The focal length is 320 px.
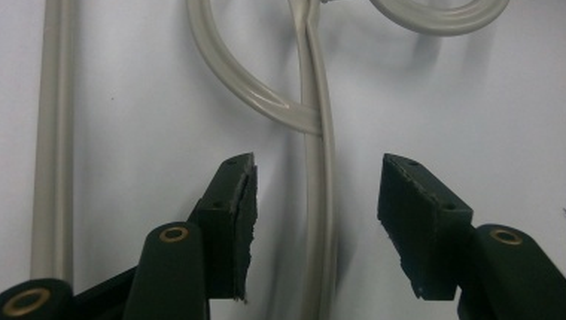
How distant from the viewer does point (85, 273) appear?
0.366 ft

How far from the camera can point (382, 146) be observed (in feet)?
0.454

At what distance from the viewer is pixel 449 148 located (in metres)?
0.141

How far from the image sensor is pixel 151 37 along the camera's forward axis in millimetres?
147

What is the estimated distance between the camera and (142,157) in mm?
127

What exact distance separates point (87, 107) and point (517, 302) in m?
0.149

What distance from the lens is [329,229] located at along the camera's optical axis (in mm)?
119

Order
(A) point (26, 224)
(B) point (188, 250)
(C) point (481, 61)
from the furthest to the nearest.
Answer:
1. (C) point (481, 61)
2. (A) point (26, 224)
3. (B) point (188, 250)

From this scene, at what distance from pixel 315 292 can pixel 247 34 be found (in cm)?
11.5

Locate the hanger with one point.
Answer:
(319, 130)

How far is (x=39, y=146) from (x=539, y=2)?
0.257 metres

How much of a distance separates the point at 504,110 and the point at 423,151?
0.162 ft

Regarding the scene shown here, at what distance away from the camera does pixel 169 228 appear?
0.068 metres

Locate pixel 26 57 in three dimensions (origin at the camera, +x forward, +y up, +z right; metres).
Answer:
(0.138, 0.043, -0.108)

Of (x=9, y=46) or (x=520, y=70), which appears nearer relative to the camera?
(x=9, y=46)

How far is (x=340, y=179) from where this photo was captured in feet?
0.431

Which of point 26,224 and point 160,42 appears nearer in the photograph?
point 26,224

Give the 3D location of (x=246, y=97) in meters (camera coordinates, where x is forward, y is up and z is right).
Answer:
(0.125, 0.024, -0.014)
